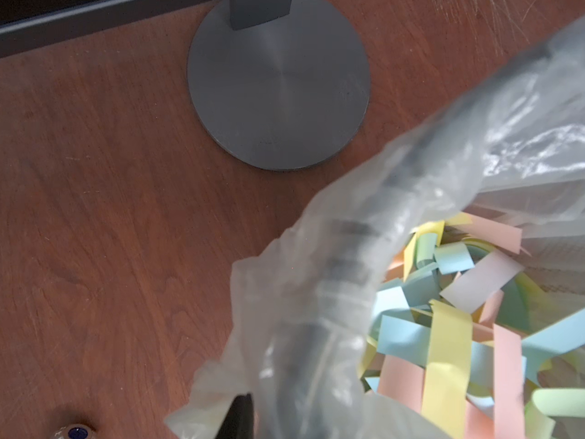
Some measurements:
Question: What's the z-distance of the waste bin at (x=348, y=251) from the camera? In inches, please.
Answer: 2.4 inches

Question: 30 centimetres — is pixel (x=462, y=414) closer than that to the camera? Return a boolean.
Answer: true

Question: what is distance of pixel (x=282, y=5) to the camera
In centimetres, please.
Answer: 31.4 centimetres

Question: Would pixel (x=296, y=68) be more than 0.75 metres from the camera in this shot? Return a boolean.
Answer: false

